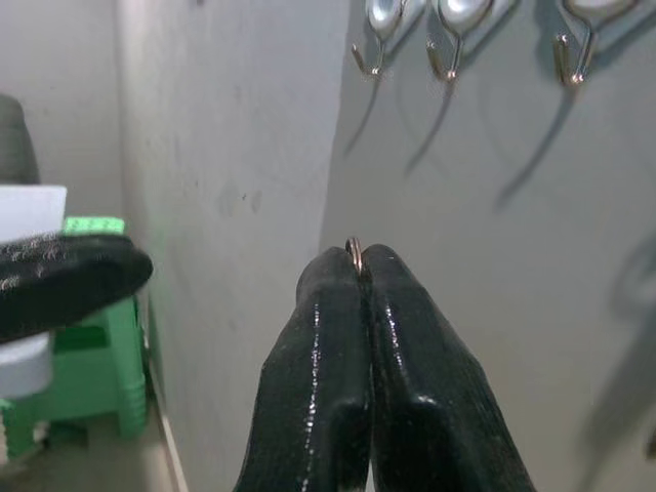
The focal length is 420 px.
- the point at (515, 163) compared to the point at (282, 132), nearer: the point at (515, 163)
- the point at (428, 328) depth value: 6.7 cm
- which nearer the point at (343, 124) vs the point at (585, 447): the point at (585, 447)
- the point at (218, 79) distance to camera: 53.4 cm
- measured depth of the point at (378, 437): 6.3 cm
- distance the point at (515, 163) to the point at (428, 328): 13.4 cm
